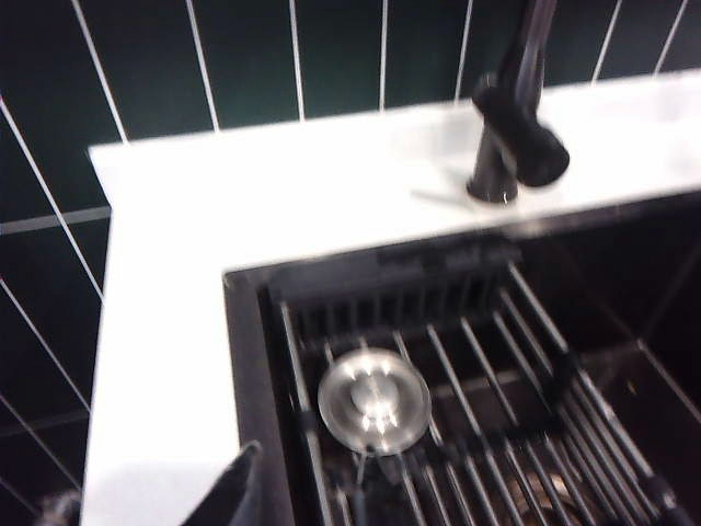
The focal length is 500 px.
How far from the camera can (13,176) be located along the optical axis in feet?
1.391

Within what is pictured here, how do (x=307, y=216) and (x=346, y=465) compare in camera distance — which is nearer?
(x=346, y=465)

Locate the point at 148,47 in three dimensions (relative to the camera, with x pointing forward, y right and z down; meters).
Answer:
(0.389, -0.165, -0.168)

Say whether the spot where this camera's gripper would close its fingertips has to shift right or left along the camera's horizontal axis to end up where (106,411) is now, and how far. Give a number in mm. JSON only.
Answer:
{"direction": "left", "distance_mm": 148}

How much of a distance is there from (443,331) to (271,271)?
0.543 ft

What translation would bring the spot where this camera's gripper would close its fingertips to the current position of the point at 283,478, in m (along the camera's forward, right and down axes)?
(0.186, -0.034, 0.083)

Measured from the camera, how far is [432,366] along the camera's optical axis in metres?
0.429

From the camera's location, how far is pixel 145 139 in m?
0.436

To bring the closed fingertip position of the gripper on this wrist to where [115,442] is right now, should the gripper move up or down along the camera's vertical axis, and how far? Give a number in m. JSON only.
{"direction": "down", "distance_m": 0.068}

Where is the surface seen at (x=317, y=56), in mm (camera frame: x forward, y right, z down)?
(429, -37, -179)

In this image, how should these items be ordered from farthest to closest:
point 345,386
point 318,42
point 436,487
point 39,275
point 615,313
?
1. point 615,313
2. point 39,275
3. point 318,42
4. point 345,386
5. point 436,487

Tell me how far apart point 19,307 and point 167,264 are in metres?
0.227

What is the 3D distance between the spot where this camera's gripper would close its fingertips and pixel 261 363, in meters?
0.249

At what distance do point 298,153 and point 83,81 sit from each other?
0.594 feet

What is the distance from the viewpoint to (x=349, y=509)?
33.9cm

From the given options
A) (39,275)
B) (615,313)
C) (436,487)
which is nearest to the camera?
(436,487)

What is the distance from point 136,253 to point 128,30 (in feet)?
0.566

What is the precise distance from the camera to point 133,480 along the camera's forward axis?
11.04 inches

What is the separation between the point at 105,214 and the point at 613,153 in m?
0.523

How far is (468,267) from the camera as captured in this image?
403mm

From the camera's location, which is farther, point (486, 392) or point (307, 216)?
point (307, 216)

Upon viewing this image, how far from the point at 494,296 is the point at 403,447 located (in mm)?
159

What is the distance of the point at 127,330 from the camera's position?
35.7cm

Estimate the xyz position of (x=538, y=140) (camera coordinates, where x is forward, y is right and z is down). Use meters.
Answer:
(0.364, 0.130, -0.090)

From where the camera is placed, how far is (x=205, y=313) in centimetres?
36.9

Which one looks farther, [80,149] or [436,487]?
[80,149]

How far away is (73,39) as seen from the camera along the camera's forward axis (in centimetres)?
37.1
